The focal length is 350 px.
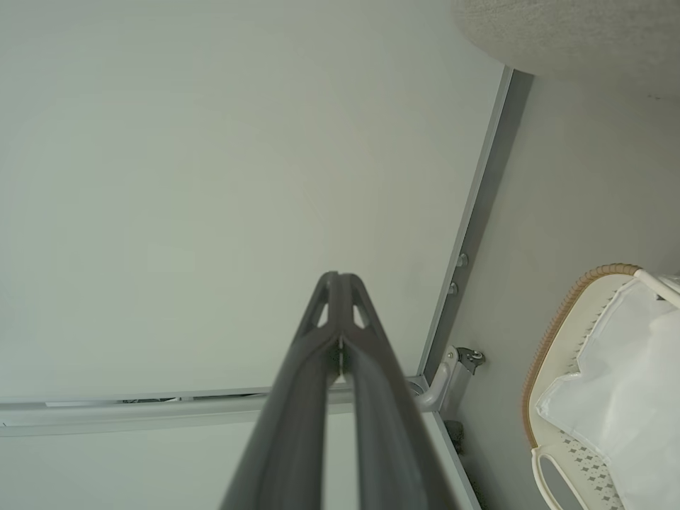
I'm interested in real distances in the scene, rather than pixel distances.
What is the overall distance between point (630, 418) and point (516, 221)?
43.9 cm

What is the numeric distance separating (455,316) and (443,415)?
32.6 cm

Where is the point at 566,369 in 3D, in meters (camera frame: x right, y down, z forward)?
(0.318, 0.160, 0.480)

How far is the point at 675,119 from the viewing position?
45.4cm

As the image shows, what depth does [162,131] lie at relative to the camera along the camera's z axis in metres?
0.64

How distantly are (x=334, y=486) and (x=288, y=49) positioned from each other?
2.918ft

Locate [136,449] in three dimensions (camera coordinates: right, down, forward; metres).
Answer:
(-0.490, 0.466, 0.776)

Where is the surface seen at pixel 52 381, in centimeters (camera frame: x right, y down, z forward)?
(-78.0, 34.1, 87.3)

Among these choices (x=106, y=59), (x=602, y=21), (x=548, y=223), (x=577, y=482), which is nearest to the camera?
(x=602, y=21)

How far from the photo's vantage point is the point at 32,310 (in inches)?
29.57

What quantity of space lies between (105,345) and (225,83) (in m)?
0.69

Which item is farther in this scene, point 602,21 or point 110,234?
point 110,234

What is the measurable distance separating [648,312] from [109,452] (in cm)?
106.3

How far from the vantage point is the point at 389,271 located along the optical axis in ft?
2.88

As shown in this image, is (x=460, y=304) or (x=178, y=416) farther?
(x=460, y=304)

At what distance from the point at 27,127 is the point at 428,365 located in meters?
1.13

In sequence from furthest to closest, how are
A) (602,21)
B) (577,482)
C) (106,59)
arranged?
1. (106,59)
2. (577,482)
3. (602,21)

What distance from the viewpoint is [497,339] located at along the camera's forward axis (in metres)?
0.82

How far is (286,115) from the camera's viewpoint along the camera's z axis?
0.67 metres

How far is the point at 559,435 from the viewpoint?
19.15 inches

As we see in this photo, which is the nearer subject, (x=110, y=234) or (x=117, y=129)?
(x=117, y=129)

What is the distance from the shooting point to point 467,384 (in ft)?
3.11

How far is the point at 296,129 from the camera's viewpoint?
0.68m
